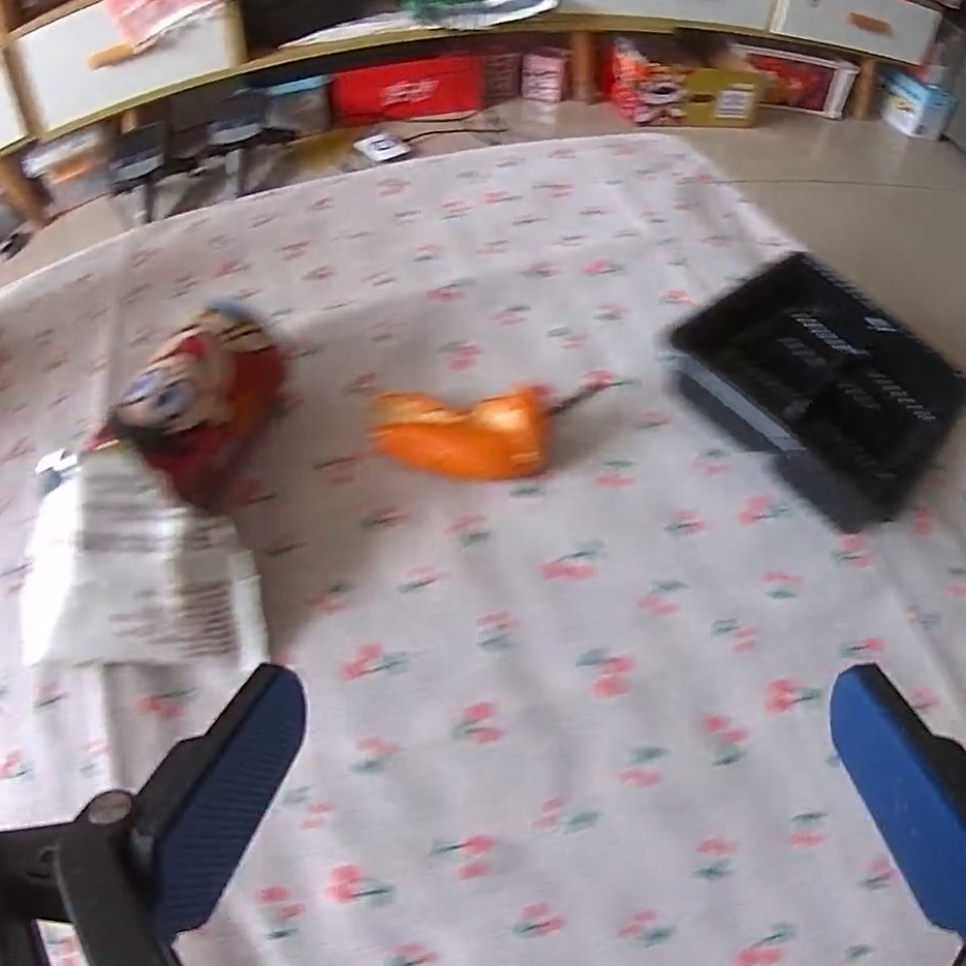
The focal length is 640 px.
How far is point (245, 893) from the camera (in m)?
0.15
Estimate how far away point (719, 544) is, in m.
0.24
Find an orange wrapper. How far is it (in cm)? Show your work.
Position in the image: (469, 444)
Opposite edges: (373, 440), (551, 432)
Size in the image = sqrt((551 - 373)^2 + (440 - 432)^2) = 178 px
Actual size: about 6.8 cm
Depth = focal length * actual size / size in the image = 640 * 6.8 / 178 = 24.4 cm
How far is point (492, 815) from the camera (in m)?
0.18
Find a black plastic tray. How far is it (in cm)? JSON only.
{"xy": [820, 387], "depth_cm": 25.0}
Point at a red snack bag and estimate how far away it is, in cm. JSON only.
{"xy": [211, 403], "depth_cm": 20.4}
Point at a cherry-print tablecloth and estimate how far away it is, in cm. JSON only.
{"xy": [593, 878], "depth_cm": 17.0}
